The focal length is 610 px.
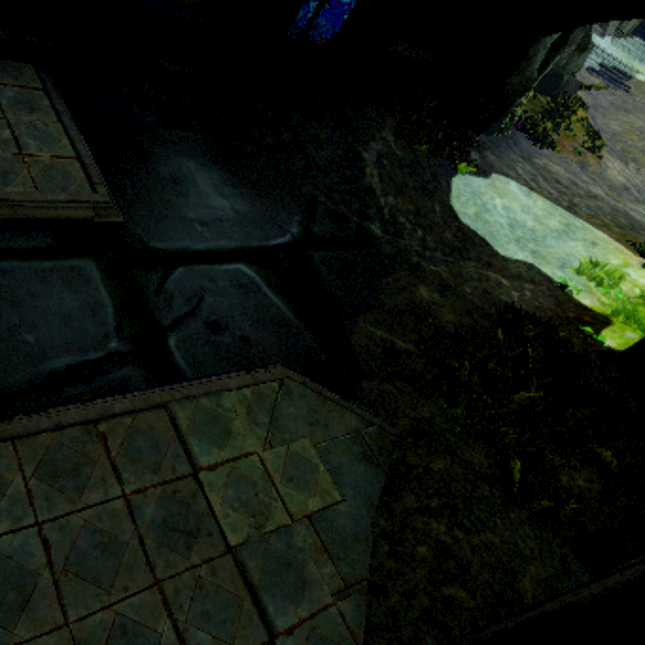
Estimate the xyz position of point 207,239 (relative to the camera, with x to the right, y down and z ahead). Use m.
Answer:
(-1.77, -1.27, 8.93)

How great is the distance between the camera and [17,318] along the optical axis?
621cm

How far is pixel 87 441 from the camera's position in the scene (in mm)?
5533

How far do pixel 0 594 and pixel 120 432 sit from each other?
176 cm

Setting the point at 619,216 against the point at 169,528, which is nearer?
the point at 169,528

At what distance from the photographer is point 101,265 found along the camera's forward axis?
7.40m

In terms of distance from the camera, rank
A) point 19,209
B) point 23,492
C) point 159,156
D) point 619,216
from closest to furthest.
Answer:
1. point 23,492
2. point 19,209
3. point 159,156
4. point 619,216

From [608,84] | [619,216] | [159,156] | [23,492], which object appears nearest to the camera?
[23,492]

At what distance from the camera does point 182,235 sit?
8660 millimetres

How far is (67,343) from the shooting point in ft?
21.0

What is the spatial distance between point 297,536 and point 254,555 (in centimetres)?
57

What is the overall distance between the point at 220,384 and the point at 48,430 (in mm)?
2046

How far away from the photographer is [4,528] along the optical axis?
466 cm

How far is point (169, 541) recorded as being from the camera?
213 inches

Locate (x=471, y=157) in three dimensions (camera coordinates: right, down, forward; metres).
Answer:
(3.79, -4.35, 16.45)

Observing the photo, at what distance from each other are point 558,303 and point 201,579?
9723 mm

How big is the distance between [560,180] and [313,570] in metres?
16.3

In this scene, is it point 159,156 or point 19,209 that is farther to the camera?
point 159,156

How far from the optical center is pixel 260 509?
20.1ft

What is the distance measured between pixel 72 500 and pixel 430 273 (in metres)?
8.21

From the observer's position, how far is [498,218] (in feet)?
48.6

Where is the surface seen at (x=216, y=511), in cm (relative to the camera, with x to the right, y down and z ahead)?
(-105, 181, 583)
